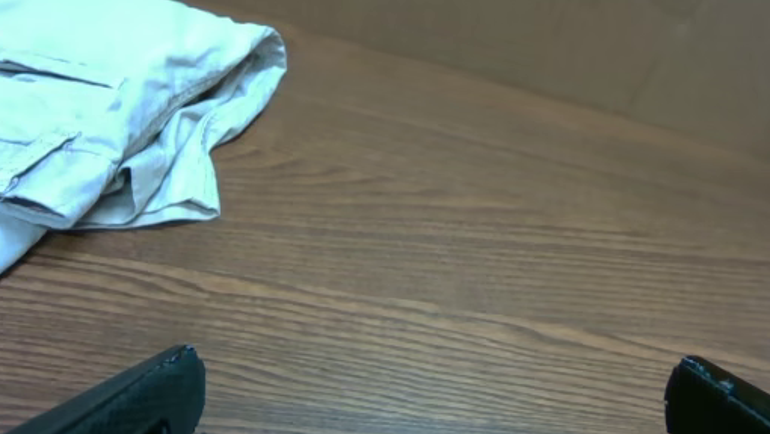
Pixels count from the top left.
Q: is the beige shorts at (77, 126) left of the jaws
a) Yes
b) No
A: a
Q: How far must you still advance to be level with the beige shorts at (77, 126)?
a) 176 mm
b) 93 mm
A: a
